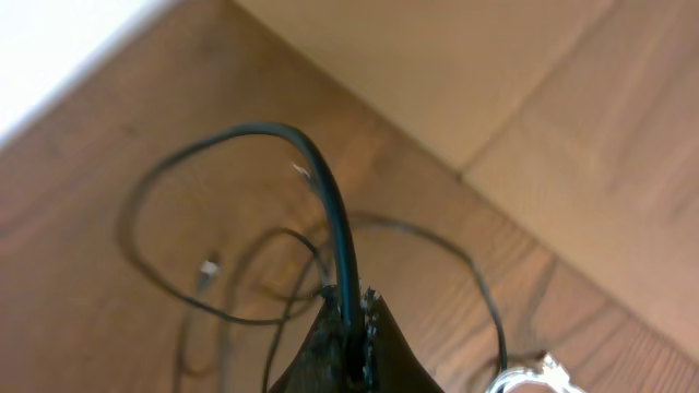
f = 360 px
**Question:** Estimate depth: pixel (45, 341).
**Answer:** About 34.7 cm from the camera.

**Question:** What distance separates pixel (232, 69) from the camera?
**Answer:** Estimated at 41.4 cm.

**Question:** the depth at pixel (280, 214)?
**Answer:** Looks like 36.9 cm.

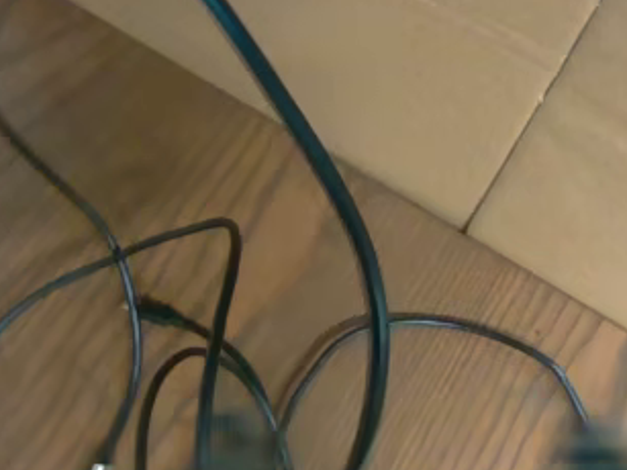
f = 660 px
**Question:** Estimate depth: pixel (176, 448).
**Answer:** About 36.1 cm from the camera.

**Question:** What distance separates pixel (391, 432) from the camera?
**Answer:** Estimated at 36.5 cm.

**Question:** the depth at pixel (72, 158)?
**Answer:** Looks like 42.5 cm.

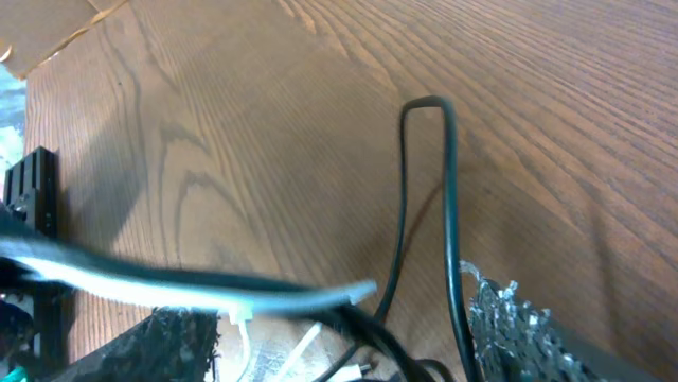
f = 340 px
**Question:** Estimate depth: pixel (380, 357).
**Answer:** About 21.5 cm from the camera.

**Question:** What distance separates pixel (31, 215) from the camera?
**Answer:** Estimated at 38.4 cm.

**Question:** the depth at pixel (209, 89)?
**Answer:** Looks like 43.6 cm.

